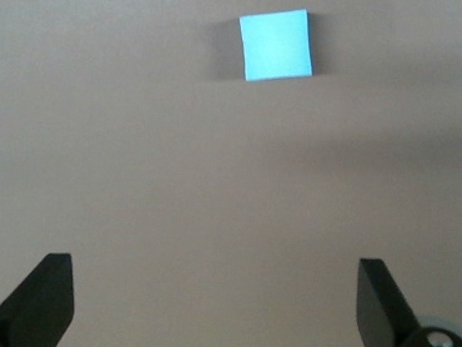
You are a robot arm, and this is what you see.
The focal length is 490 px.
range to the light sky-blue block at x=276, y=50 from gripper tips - 300 mm
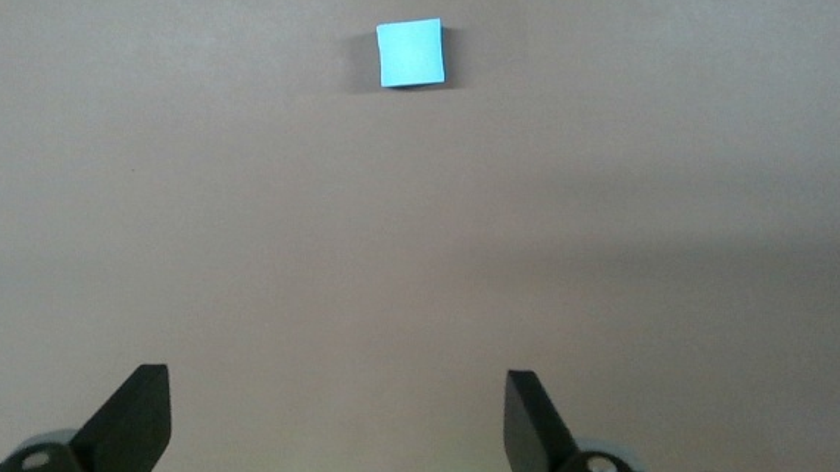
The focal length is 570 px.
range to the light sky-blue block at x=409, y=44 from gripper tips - 431 mm
